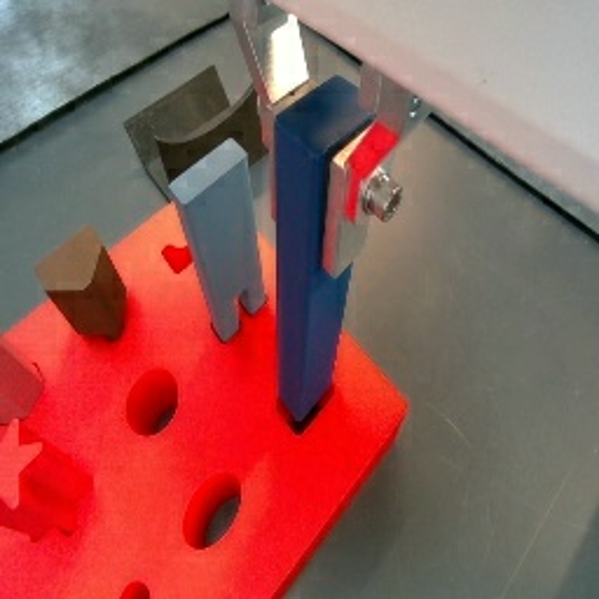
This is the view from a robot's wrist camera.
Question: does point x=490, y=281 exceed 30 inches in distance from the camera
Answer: No.

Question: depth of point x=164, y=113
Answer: About 16.3 inches.

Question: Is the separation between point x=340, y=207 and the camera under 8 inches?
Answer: Yes.

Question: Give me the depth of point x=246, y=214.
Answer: About 8.3 inches from the camera.

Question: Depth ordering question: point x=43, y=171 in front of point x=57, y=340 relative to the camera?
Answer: No.

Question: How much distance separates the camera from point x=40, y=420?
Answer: That's 9.4 inches.

